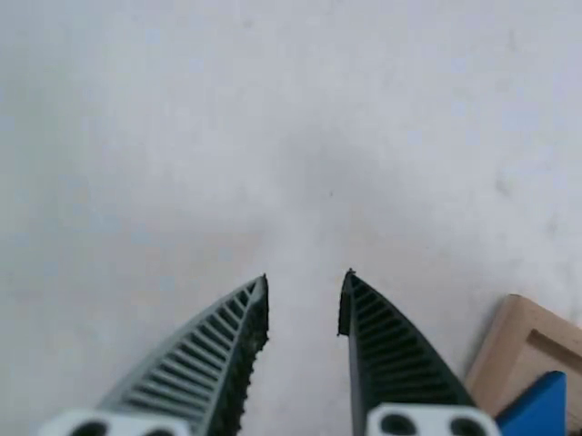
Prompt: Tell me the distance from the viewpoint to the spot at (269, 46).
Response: 162 mm.

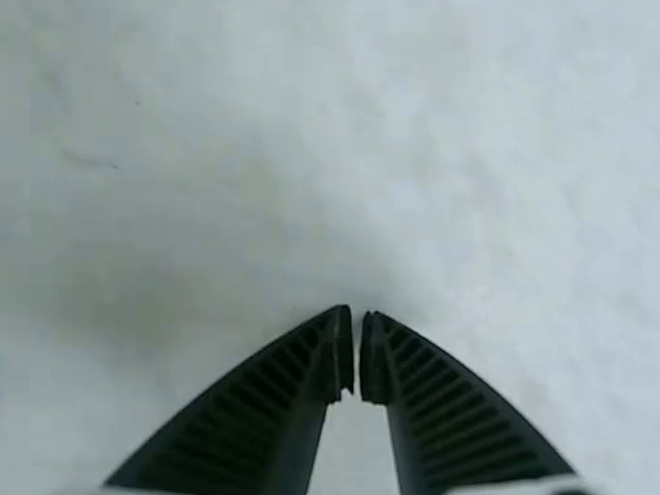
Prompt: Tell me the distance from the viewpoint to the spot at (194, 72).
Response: 107 mm.

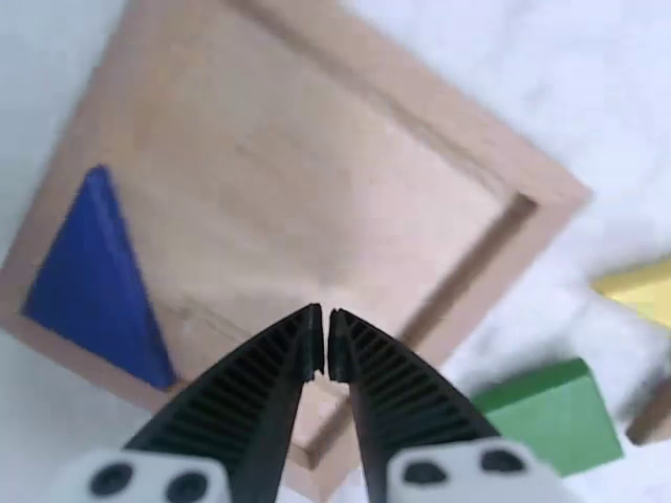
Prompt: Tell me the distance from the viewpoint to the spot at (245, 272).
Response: 144 mm.

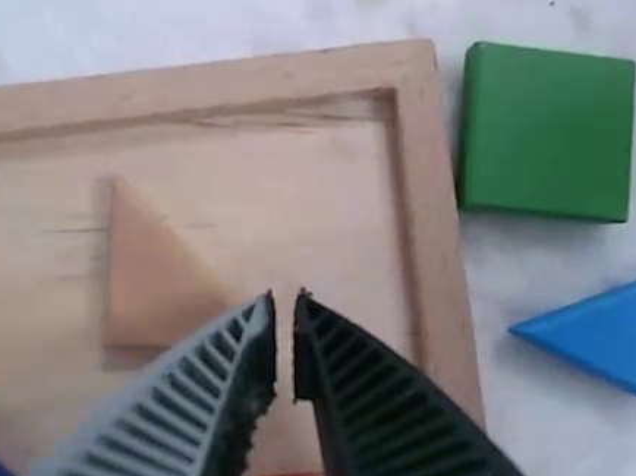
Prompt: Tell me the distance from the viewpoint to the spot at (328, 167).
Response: 128 mm.

